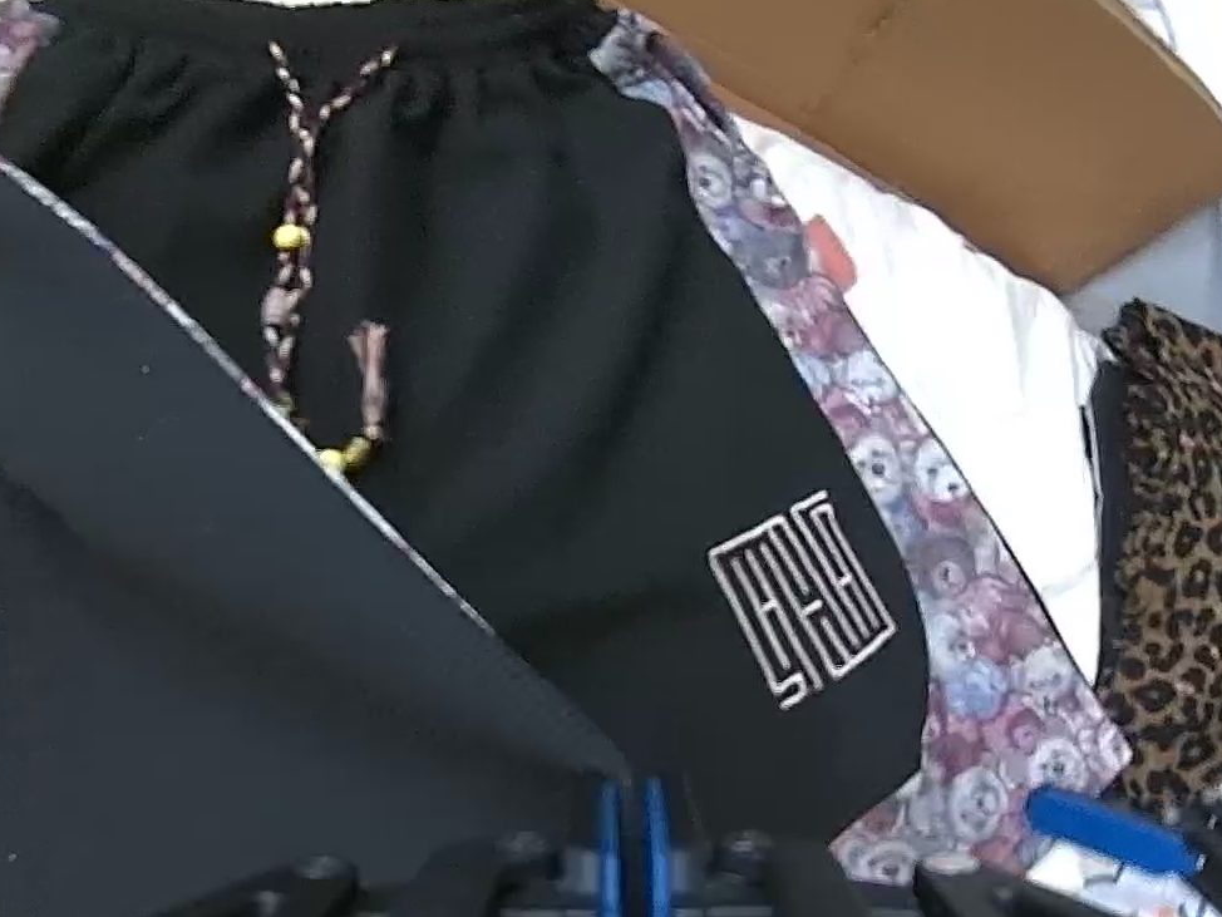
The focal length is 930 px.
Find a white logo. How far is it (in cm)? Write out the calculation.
Position in the image: (808, 600)
Edge pixels: (763, 522), (845, 677)
Size in the image = √((845 − 763)² + (677 − 522)²) = 175 px
Physical size ≈ 7.6 cm
Distance = focal length × physical size ÷ size in the image = 930 × 7.6 ÷ 175 = 40.4 cm
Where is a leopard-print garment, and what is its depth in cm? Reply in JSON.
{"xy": [1197, 550], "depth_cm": 45.3}
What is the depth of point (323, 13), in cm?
35.7
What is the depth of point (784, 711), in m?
0.371
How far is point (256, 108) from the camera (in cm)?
33.6
